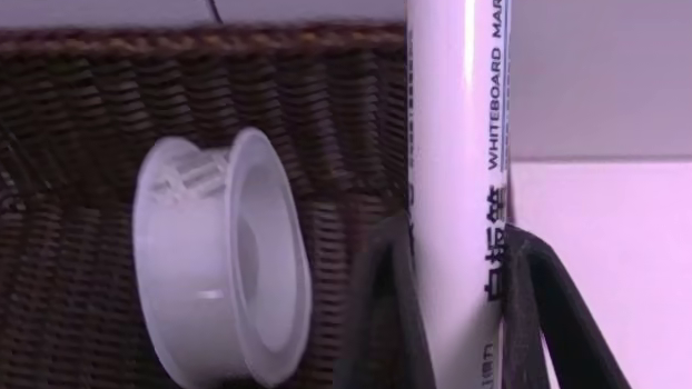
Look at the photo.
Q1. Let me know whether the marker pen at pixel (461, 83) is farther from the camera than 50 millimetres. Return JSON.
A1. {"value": true}

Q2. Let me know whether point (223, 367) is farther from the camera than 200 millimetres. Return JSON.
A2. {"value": true}

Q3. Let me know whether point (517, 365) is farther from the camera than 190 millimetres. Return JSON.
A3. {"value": false}

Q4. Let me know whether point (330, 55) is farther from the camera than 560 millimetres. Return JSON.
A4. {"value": false}

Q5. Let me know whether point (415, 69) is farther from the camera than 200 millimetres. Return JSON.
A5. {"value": false}

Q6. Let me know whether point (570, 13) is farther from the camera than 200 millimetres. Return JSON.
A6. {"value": true}

